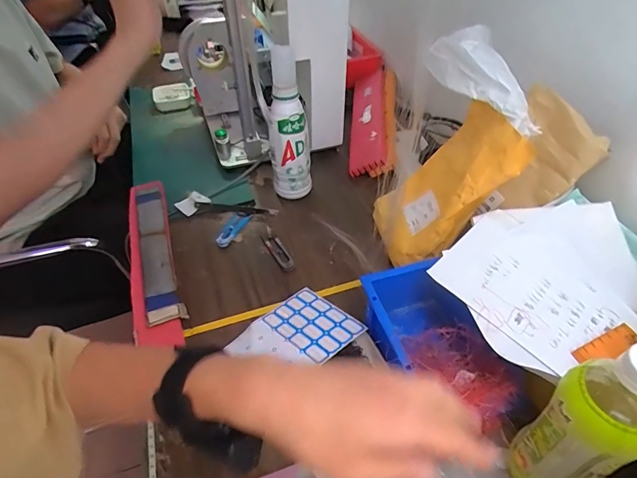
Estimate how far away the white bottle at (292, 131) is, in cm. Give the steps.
Opposite edges: (281, 44), (293, 199)
Physical span ≈ 25.1 cm
Span in the image = √((293 - 281)² + (199 - 44)²) = 155 px
Focal length ≈ 400 px
Depth = focal length · physical span / span in the image = 400 · 25.1 / 155 = 64.8 cm
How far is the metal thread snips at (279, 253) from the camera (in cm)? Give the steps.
Opposite edges: (268, 237), (290, 270)
Physical span ≈ 6.3 cm
Span in the image = √((290 - 268)² + (270 - 237)²) = 40 px
Depth = focal length · physical span / span in the image = 400 · 6.3 / 40 = 63.0 cm
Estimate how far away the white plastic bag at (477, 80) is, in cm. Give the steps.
Opposite edges: (466, 27), (526, 137)
Physical span ≈ 14.2 cm
Span in the image = √((526 - 466)² + (137 - 27)²) = 125 px
Depth = focal length · physical span / span in the image = 400 · 14.2 / 125 = 45.4 cm
